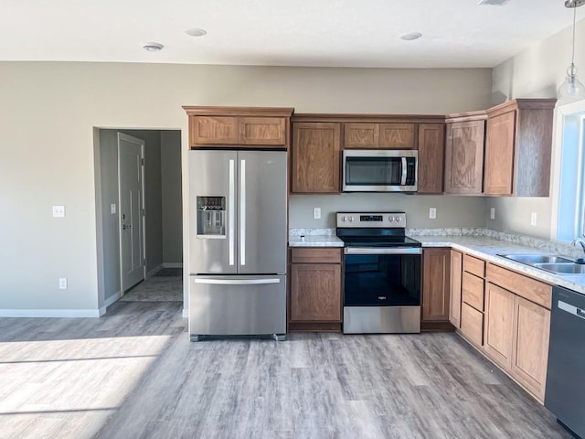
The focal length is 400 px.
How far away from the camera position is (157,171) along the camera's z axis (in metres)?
6.74

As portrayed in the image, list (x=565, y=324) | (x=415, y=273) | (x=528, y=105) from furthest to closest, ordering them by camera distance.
(x=415, y=273), (x=528, y=105), (x=565, y=324)

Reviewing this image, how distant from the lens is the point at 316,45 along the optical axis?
11.6 ft

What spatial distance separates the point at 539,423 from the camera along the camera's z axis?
7.89 feet

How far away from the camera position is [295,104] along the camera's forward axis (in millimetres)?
4188

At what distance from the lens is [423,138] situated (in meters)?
3.96

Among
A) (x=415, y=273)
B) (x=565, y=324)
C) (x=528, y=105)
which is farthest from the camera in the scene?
(x=415, y=273)

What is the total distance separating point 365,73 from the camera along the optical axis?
13.8 feet

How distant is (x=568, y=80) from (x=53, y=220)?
15.3ft

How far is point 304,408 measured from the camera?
2547 mm

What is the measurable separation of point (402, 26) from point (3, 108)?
3986mm

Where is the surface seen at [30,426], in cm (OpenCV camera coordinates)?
(-155, 122, 234)

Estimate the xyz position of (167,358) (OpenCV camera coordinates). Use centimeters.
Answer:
(-104, 116, 330)

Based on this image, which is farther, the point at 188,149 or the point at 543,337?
the point at 188,149

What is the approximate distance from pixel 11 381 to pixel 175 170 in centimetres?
456

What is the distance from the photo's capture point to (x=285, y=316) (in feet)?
12.1

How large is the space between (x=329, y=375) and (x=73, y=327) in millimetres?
2656

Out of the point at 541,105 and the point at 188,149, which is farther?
the point at 188,149

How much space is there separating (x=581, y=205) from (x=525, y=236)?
1.78ft

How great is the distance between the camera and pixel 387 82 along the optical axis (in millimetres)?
4215

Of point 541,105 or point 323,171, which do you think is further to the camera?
point 323,171

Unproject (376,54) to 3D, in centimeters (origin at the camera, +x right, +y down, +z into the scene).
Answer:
(80, -158, 378)

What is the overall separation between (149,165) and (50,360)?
367 cm
